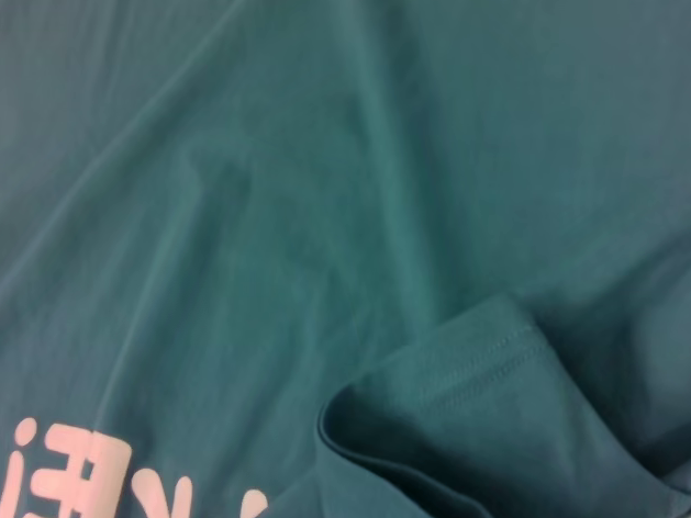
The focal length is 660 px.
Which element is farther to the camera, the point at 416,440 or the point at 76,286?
the point at 76,286

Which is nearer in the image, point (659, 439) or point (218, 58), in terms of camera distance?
point (659, 439)

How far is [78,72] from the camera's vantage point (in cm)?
37.7

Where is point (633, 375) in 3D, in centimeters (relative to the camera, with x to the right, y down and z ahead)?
(8.4, 3.4, 19.6)

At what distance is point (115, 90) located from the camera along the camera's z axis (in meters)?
0.36

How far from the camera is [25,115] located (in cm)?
39.1

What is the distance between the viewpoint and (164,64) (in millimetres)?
343

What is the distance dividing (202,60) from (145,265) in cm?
10.2

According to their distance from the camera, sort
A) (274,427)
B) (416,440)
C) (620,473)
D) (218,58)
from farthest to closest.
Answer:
(218,58) → (274,427) → (416,440) → (620,473)

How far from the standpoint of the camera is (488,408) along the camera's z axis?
204mm

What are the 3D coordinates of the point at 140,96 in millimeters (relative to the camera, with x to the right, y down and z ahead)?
(-105, -84, 346)

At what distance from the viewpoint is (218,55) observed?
322mm

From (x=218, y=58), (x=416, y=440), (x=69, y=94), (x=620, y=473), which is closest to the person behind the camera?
(x=620, y=473)

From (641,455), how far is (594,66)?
0.13m

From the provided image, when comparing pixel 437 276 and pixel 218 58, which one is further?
pixel 218 58

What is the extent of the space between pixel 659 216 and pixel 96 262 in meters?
0.25

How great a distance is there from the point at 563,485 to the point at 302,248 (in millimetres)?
132

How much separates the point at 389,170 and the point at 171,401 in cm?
13.3

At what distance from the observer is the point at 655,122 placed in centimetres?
21.7

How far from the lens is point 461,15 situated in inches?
10.39

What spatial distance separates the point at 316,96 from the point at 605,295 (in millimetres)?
151

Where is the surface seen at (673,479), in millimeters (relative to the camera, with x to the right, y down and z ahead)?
(92, 62, 186)

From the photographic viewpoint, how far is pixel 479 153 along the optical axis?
0.801 feet
